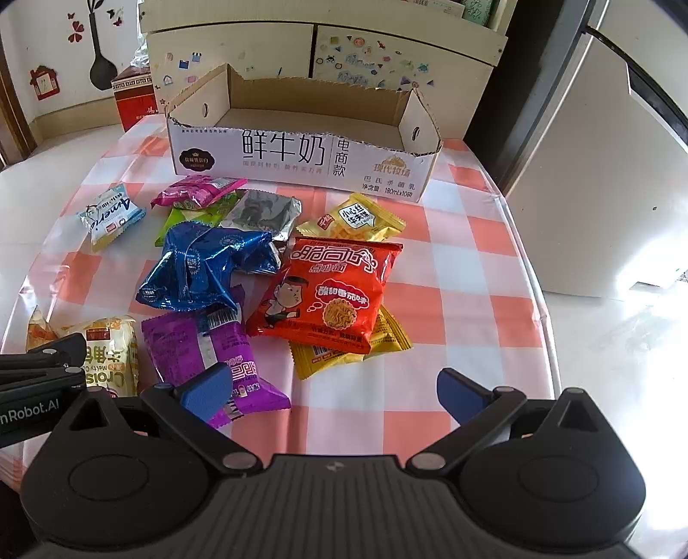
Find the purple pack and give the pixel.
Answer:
(211, 357)

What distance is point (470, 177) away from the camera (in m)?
0.399

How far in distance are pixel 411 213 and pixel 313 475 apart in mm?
319

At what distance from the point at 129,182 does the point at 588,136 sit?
0.630 meters

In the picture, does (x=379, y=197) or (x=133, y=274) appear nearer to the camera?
(x=133, y=274)

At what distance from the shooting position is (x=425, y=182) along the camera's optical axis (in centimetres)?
31.2

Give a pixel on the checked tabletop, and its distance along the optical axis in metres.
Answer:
(465, 301), 0.282 metres

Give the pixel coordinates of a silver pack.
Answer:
(262, 214)

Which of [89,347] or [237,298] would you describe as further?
[237,298]

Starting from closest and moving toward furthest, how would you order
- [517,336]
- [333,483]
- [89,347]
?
[333,483], [89,347], [517,336]

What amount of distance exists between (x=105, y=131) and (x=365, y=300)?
1.221 meters

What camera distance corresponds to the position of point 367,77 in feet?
1.281

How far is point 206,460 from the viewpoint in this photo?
5.6cm

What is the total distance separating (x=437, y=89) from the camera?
395 millimetres

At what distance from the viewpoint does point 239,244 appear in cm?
22.2

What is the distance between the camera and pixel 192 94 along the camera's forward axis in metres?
0.293

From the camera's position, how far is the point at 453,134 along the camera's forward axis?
1.516 ft

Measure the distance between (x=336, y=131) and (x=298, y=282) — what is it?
0.931 ft

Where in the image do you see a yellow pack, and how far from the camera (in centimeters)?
[387, 339], 22.3 centimeters

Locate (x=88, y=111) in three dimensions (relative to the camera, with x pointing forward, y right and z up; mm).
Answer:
(788, -931, 691)

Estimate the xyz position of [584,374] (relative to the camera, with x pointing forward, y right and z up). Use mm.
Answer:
(594, 615, -197)
